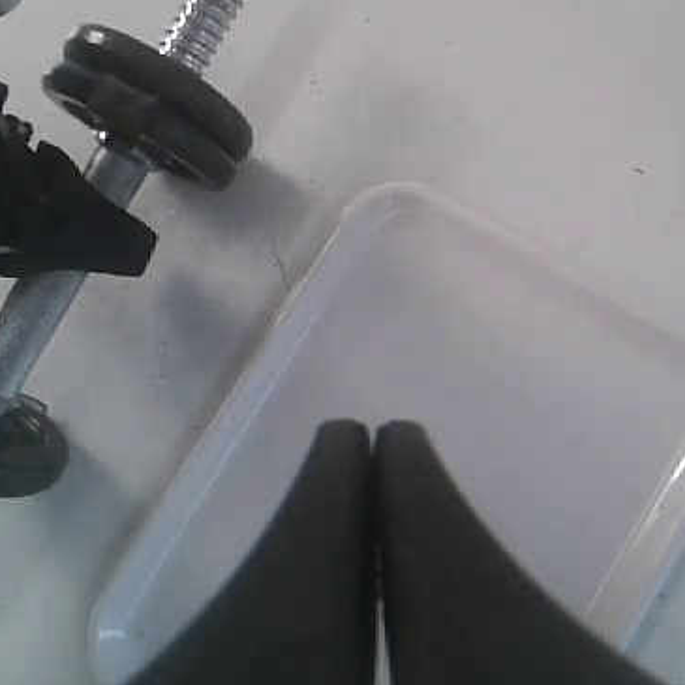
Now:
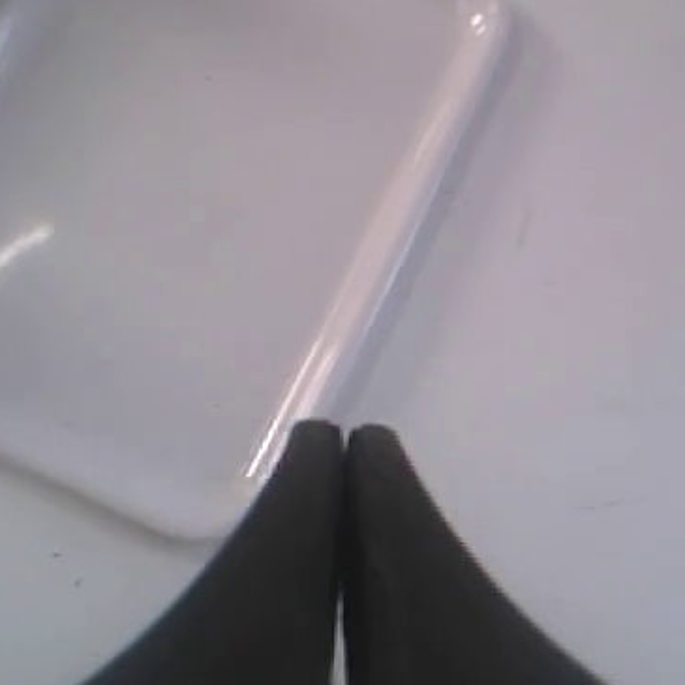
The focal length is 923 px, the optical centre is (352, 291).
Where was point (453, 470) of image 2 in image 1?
out of view
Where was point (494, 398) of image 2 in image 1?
out of view
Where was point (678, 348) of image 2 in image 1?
out of view
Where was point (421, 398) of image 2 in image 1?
out of view
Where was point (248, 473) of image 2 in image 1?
out of view
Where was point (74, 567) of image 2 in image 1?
out of view
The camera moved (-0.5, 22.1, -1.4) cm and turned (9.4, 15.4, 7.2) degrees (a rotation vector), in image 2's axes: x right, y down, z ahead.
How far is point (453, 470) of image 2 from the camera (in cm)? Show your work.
Match in image 1: out of view, so can't triangulate
Estimated depth ≈ 34.7 cm
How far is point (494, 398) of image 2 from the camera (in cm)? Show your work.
Match in image 1: out of view, so can't triangulate
Estimated depth ≈ 36.0 cm
